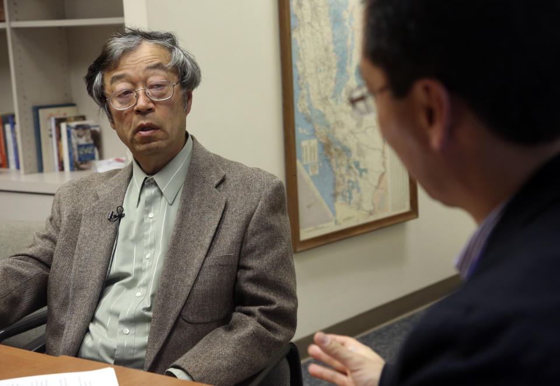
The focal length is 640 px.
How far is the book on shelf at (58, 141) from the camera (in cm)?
335.2
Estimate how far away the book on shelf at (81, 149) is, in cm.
335.9
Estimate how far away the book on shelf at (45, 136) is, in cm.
333.6
